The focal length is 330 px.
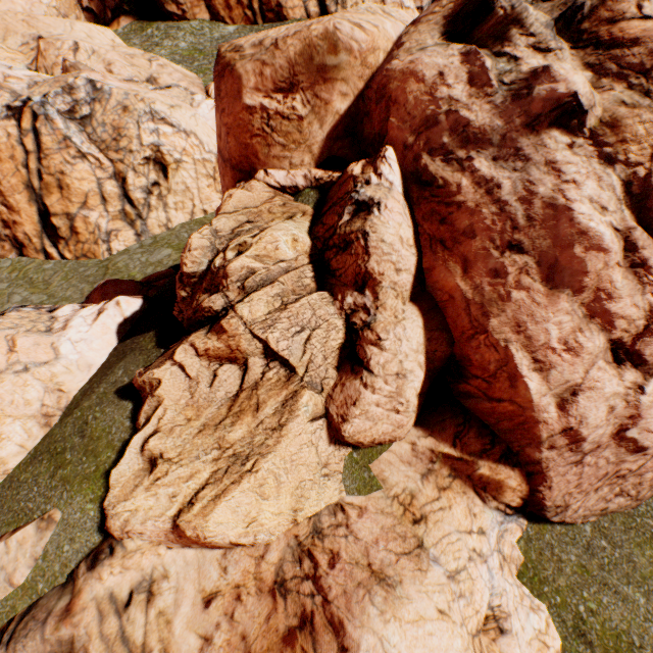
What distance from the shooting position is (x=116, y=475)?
582cm

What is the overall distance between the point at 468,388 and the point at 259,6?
59709mm

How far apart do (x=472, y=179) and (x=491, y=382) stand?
134 inches

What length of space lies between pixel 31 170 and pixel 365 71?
1951 centimetres

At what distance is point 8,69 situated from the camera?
701 inches

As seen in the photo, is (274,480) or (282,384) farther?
(282,384)

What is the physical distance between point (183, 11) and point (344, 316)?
60.2 m

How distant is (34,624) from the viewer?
4.95 metres

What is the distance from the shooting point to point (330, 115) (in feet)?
22.4

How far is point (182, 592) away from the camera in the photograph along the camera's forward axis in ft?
17.2

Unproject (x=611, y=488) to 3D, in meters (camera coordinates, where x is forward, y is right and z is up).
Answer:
(5.39, 4.71, -2.67)

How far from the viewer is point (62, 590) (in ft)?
17.4

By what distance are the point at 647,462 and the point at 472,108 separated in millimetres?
6431

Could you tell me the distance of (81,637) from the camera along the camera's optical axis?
483cm

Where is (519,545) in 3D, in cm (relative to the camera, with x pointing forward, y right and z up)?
(557, 330, -373)

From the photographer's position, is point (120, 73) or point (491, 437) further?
point (120, 73)

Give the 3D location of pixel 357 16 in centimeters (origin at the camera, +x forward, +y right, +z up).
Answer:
(643, 61, 610)

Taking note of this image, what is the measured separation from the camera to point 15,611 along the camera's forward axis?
5.16 meters

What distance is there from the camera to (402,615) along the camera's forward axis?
4.23 metres

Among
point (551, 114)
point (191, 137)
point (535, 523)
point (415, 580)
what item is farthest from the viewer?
point (191, 137)

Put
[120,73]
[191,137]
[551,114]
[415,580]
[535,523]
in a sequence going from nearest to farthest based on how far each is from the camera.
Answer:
[415,580] → [551,114] → [535,523] → [191,137] → [120,73]

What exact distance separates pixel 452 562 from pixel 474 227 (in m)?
5.25

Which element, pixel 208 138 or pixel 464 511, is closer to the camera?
pixel 464 511
